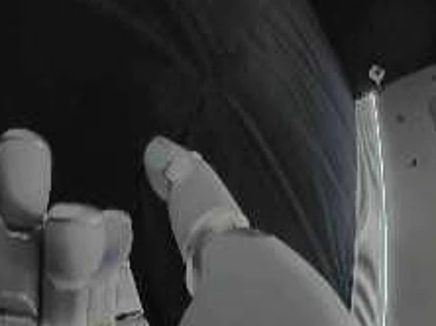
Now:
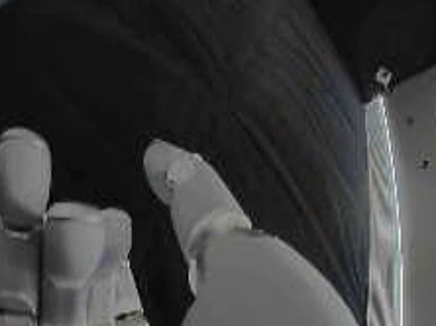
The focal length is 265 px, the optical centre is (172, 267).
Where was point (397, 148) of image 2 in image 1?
[387, 145]
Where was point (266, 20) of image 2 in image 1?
[260, 8]
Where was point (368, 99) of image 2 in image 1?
[360, 95]
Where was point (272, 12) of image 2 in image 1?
[266, 1]
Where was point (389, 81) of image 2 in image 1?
[382, 79]
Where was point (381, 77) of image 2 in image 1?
[374, 74]
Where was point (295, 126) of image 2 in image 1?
[285, 114]
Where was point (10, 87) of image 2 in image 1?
out of view
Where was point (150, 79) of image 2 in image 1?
[138, 55]
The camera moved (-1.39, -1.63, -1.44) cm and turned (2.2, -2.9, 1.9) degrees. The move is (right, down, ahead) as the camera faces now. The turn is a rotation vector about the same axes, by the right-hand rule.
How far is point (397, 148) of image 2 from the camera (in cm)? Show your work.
Match in image 1: (387, 145)
Lens distortion: too large to triangulate
Depth by eye ≈ 173.4 cm
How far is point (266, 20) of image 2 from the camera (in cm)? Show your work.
Match in image 1: (260, 8)
Lens distortion: too large to triangulate
Depth by eye ≈ 120.3 cm
